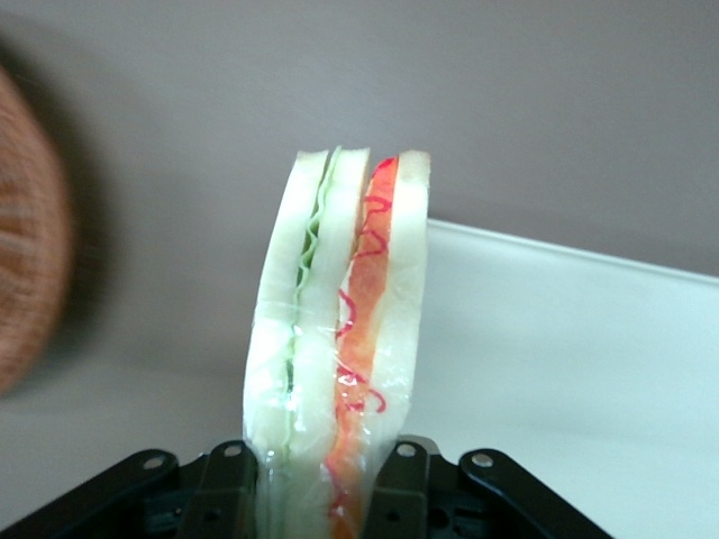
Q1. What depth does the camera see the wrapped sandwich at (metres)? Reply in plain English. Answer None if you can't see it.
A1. I'd say 0.110 metres.

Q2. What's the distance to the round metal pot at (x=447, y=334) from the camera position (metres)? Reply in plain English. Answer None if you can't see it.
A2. None

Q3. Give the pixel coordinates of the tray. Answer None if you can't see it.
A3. (x=584, y=359)

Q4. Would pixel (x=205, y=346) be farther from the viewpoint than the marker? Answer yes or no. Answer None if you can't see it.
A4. None

